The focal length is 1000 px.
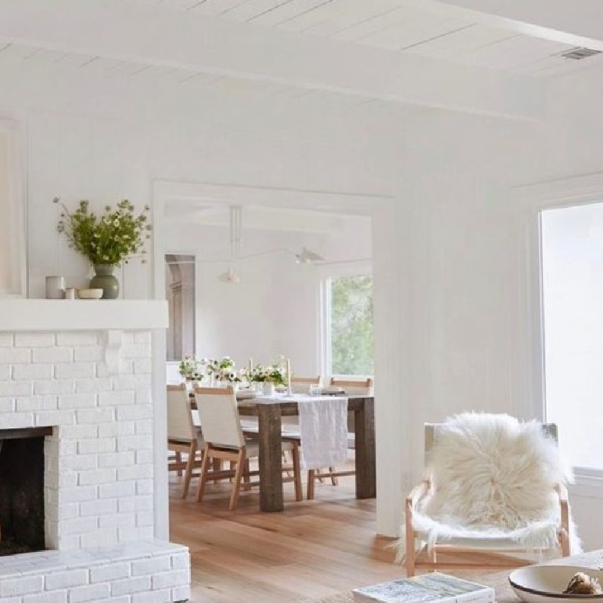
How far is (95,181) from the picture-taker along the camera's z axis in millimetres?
4766

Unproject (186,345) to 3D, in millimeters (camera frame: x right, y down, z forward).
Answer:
(-1136, 438, 9864)

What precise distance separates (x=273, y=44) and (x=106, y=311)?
1.39 m

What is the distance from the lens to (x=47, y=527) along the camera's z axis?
4.51m

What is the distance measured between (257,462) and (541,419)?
4275mm

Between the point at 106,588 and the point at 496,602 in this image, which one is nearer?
the point at 496,602

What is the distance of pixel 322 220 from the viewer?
9905 millimetres

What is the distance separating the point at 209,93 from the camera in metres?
5.17

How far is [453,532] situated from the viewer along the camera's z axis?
408cm

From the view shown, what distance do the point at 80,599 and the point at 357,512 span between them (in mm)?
2814

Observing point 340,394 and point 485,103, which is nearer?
point 485,103

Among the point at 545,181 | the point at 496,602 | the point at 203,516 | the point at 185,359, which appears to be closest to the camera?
the point at 496,602

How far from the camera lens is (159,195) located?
500 cm

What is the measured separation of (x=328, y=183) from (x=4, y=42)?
2.24 meters

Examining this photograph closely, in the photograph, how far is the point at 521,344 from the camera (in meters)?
5.30

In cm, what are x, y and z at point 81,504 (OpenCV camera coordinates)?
(-100, 92, 450)

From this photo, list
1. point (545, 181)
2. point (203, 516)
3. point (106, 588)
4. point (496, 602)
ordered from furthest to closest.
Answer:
point (203, 516), point (545, 181), point (106, 588), point (496, 602)

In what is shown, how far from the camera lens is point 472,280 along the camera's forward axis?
18.3 feet

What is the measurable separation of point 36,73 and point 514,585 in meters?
3.21

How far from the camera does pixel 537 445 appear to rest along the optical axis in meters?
4.43

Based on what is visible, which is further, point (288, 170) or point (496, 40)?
point (288, 170)

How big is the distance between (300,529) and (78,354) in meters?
2.19

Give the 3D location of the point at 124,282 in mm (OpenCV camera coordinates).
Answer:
(-863, -93, 4868)
